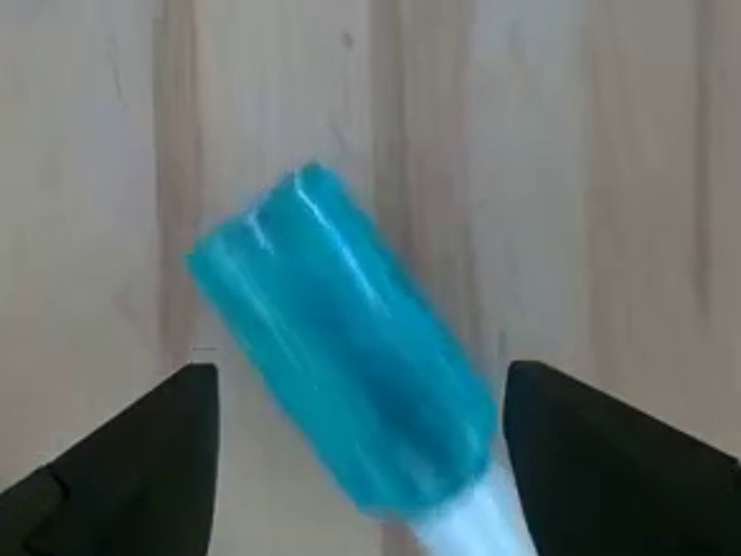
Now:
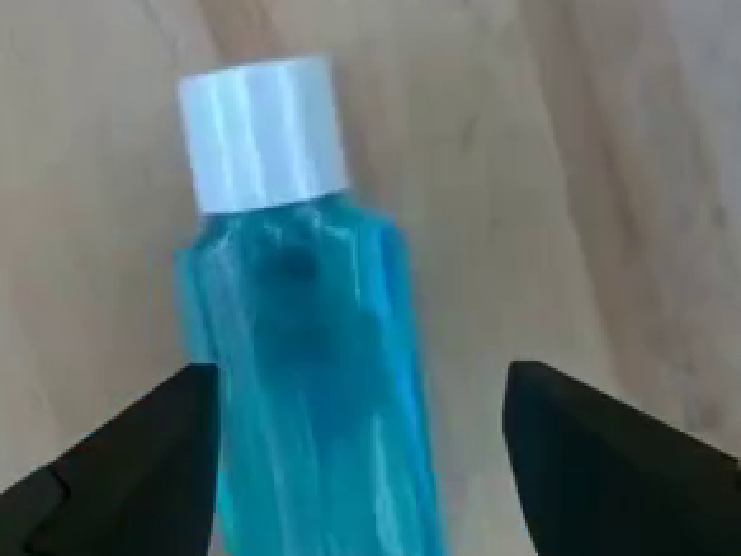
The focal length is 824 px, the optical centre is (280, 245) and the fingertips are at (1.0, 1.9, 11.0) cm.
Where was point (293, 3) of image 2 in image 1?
[215, 102]
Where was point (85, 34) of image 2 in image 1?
[65, 79]
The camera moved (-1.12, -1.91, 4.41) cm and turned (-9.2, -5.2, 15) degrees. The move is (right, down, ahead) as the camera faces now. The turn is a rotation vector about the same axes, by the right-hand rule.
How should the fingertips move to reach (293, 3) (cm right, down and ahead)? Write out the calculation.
In image 1: (215, 102)
Lens distortion: small
Corrected for the turn = (215, 102) rotated by (9.2, 5.2, -15) degrees = (234, -24)
Shift in x = 234 - 293 = -59 px
Pixels from centre = 234 - 280 = -46 px
Depth = (focal length * move right - pixels from centre * move ahead) / shift = (824 * (-1.12) - (-46) * 4.41) / (-59) = (-922.88 - (-202.86)) / (-59) = -720.02 / (-59) = 12.2 cm
Right of the camera = (x - centre x) * depth / focal length = (293 - 280) * 12.2 / 824 = 0.2 cm
Down from the camera = (y - centre y) * depth / focal length = (3 - 245) * 12.2 / 824 = -3.6 cm
Offset = (right, down, depth) - fingertips = (0.2, -3.6, 12.2) - (1.0, 1.9, 11.0) = (-0.8, -5.5, 1.2) cm
Between the fingers? no
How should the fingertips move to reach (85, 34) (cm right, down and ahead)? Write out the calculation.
In image 1: (65, 79)
Lens distortion: small
Corrected for the turn = (65, 79) rotated by (9.2, 5.2, -15) degrees = (82, -4)
Shift in y = -4 - 34 = -38 px
Pixels from centre = -4 - 245 = -249 px
Depth = (focal length * move down - pixels from centre * move ahead) / shift = (824 * (-1.91) - (-249) * 4.41) / (-38) = (-1573.84 - (-1098.09)) / (-38) = -475.75 / (-38) = 12.5 cm
Right of the camera = (x - centre x) * depth / focal length = (85 - 280) * 12.5 / 824 = -3.0 cm
Down from the camera = (y - centre y) * depth / focal length = (34 - 245) * 12.5 / 824 = -3.2 cm
Offset = (right, down, depth) - fingertips = (-3.0, -3.2, 12.5) - (1.0, 1.9, 11.0) = (-4.0, -5.1, 1.5) cm
Between the fingers? no
